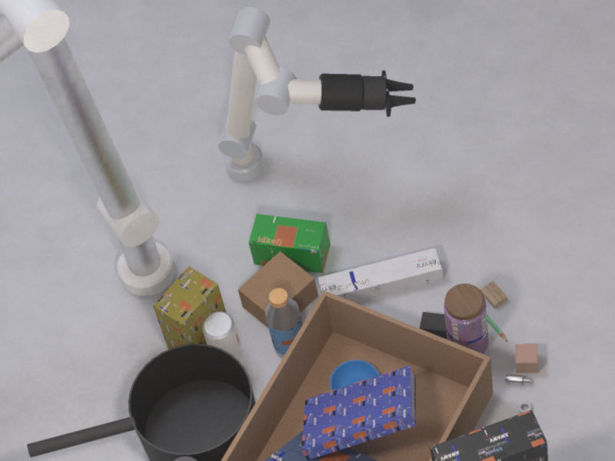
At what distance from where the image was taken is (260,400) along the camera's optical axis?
2.989 metres

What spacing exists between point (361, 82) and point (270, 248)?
0.355 metres

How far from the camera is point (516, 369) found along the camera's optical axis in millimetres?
3090

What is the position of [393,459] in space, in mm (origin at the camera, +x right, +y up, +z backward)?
(137, -368, -3036)

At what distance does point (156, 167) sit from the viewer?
3.412 m

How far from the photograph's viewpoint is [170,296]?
120.09 inches

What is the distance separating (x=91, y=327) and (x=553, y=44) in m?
0.989

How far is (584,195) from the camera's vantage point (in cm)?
327.4

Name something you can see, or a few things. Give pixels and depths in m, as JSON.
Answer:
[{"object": "box", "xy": [274, 279], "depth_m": 3.181}, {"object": "book", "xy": [359, 412], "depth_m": 2.943}]

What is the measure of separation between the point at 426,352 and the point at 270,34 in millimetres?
790

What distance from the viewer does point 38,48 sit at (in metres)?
2.668

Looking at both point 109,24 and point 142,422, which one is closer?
point 142,422

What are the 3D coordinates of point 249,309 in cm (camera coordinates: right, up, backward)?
(-9.8, -13.3, -320.6)

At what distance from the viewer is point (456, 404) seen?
121.15 inches

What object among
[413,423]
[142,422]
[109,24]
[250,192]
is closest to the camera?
[413,423]

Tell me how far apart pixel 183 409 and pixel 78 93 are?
0.610 m

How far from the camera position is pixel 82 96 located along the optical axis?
2.819m

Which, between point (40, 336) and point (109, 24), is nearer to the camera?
point (40, 336)
